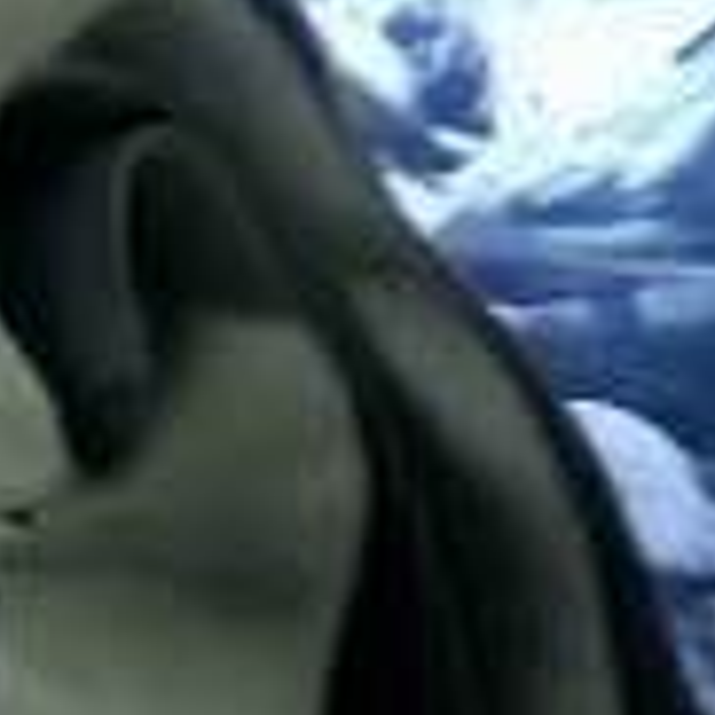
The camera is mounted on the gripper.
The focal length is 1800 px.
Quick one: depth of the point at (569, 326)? 19.3 cm.
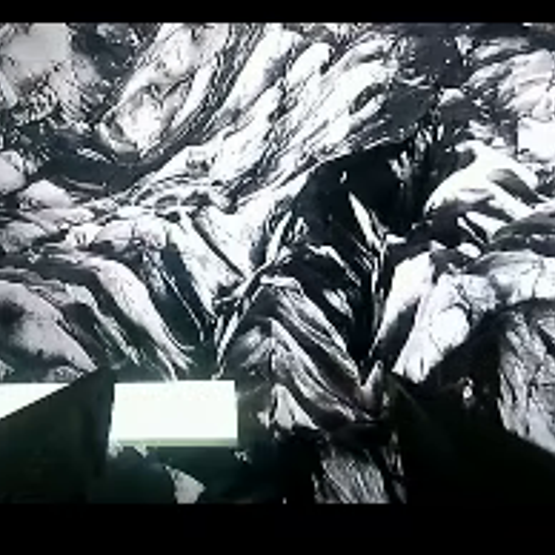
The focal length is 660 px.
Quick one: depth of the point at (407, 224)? 35.9 cm.
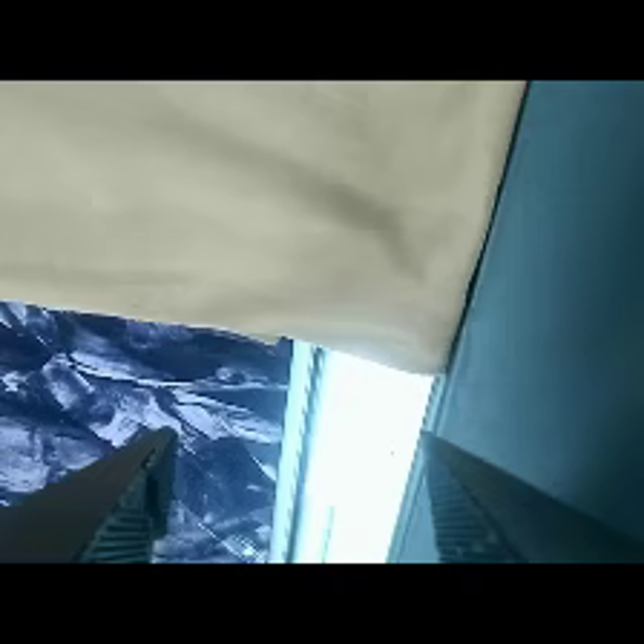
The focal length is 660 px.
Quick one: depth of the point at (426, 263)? 23.5 cm.
